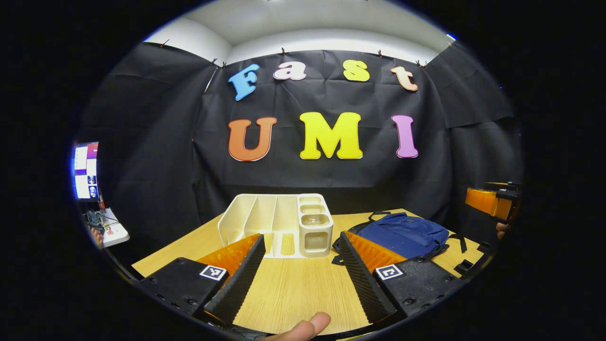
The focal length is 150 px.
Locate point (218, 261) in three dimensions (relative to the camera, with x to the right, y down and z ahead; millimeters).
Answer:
(-62, 74, 80)

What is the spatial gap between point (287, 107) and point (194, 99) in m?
0.679

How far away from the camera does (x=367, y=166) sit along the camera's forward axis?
2.511ft

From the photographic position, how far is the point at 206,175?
2.707 feet

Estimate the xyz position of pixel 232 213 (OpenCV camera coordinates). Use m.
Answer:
(-0.249, 0.167, 0.479)

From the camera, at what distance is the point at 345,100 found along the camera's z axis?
2.496 ft

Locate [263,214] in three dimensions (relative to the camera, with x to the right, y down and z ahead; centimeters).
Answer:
(-15.7, 19.5, 58.0)

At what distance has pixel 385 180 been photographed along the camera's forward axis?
75.5cm

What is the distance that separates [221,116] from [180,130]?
29.6 centimetres

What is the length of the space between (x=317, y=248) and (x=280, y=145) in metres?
0.619

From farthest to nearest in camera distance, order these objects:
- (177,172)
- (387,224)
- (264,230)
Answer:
(177,172)
(264,230)
(387,224)

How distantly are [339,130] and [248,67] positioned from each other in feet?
2.910

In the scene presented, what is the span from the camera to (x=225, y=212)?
427 mm

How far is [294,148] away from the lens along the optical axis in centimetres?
80.9

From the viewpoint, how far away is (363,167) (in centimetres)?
76.9

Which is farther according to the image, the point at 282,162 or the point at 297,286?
the point at 282,162

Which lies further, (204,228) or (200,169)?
(200,169)

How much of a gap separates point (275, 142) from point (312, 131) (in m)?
0.215

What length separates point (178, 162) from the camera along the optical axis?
0.682 m

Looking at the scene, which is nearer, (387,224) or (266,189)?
(387,224)

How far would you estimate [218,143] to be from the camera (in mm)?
803

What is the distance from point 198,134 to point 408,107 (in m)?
1.361

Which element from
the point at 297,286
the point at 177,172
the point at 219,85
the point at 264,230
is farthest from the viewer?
the point at 219,85
